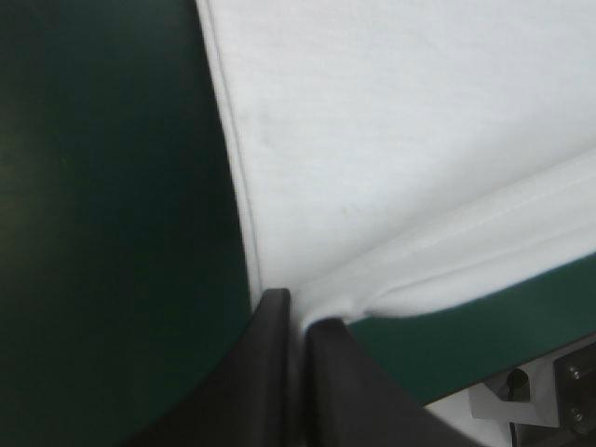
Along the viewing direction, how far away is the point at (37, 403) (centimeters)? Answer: It's roughly 17.7 cm from the lens.
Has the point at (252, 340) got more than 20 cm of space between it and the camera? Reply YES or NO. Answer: NO
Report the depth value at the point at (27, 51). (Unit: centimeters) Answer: Close to 14.5 cm.
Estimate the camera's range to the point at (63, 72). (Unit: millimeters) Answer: 149 mm.
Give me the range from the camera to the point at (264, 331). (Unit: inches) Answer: I'd say 3.6 in.
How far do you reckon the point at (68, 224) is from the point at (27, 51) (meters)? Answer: About 0.057 m apart.
